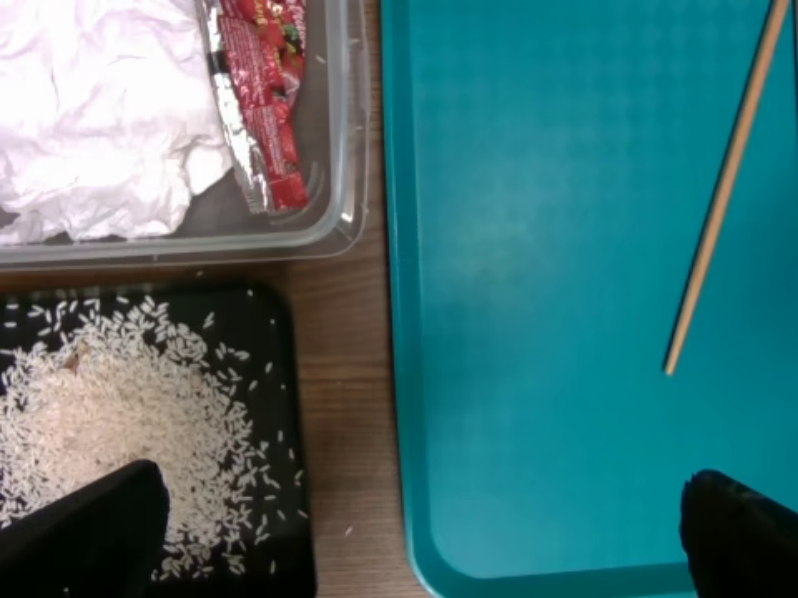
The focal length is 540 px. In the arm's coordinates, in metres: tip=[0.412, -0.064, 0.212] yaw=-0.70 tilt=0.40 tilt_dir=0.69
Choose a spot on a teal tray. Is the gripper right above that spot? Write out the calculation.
Teal tray: pixel (564, 100)
Spot straight below the gripper: (396, 339)
Gap right in the picture ≈ 0.094 m
Gap up in the picture ≈ 0.134 m
Picture right, in the arm's axes = (cos(yaw), sin(yaw)) = (cos(-0.70), sin(-0.70)) = (0.765, -0.644)
Picture up, in the arm's axes = (-sin(yaw), cos(yaw)) = (0.644, 0.765)
Move = gap right * picture right + gap up * picture up = 0.094 * (0.765, -0.644) + 0.134 * (0.644, 0.765) = (0.158, 0.042) m
Target = tip + move = (0.412, -0.064) + (0.158, 0.042) = (0.570, -0.022) m
Distance to move = sqrt(0.158^2 + 0.042^2) = 0.163 m
Lined up (within 0.02 m)? 0.163 >= 0.02, so no
